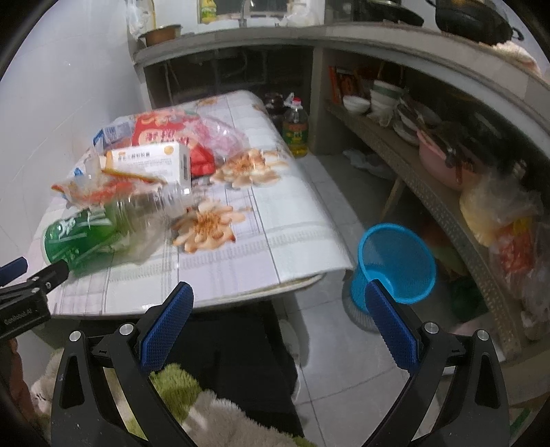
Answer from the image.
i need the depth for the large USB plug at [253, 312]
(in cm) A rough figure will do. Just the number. not in the image
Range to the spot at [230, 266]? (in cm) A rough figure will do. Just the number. 20
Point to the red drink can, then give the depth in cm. not found
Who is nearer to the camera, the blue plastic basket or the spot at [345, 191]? blue plastic basket
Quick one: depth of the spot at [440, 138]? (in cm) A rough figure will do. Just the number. 47
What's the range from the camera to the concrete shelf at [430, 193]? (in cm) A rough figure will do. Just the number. 48
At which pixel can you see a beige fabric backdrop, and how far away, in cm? not in this picture
